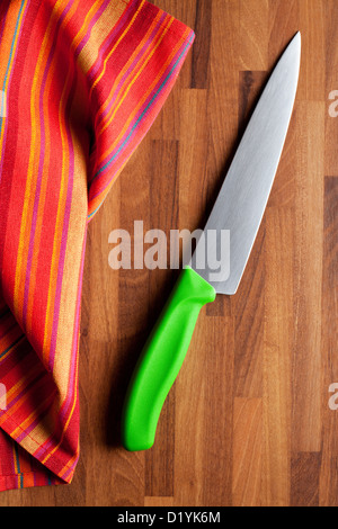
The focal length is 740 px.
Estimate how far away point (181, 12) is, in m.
0.526
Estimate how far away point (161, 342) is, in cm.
51.2
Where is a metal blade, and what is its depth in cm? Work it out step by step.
Position in the image: (249, 177)
Opposite edges: (213, 285), (299, 33)
Size in the image = sqrt((299 - 213)^2 + (285 - 33)^2) = 266 px
True size: about 18.7 cm
Depth = focal length * true size / size in the image = 740 * 18.7 / 266 = 52.0 cm
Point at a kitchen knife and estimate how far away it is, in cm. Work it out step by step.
Position in the image: (206, 283)
Opposite edges: (129, 448), (298, 33)
Size in the image = sqrt((298 - 129)^2 + (448 - 33)^2) = 448 px
True size: about 31.3 cm
Depth = focal length * true size / size in the image = 740 * 31.3 / 448 = 51.7 cm
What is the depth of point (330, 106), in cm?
52.9
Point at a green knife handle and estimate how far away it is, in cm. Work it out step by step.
Position in the image: (162, 360)
Opposite edges: (126, 448), (196, 275)
Size in the image = sqrt((196 - 126)^2 + (448 - 275)^2) = 187 px
True size: about 13.0 cm
Depth = focal length * true size / size in the image = 740 * 13.0 / 187 = 51.4 cm
